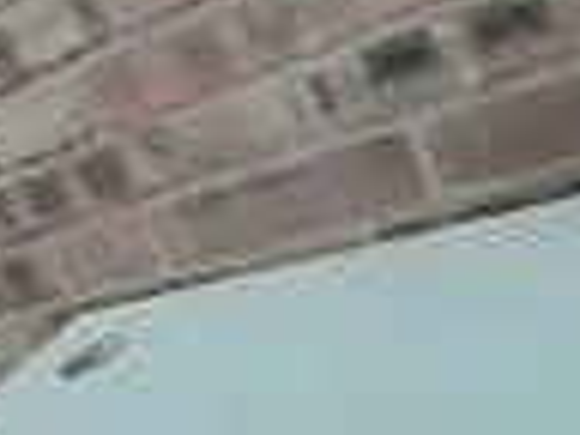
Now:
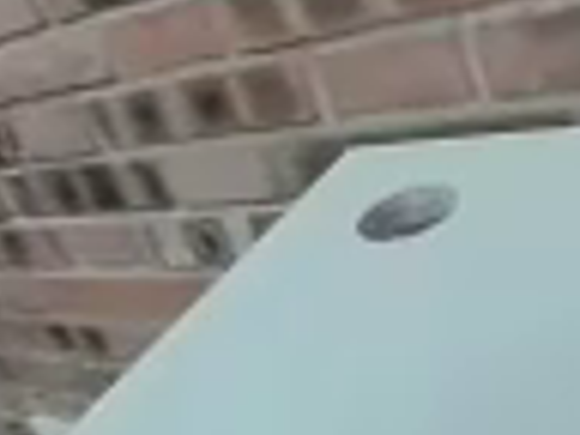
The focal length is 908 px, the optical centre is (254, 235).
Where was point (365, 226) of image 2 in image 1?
[66, 368]
